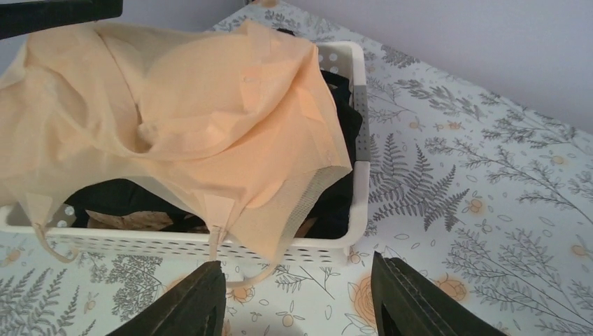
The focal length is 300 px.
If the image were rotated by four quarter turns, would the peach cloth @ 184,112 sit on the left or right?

left

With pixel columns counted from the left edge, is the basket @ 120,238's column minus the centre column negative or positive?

negative

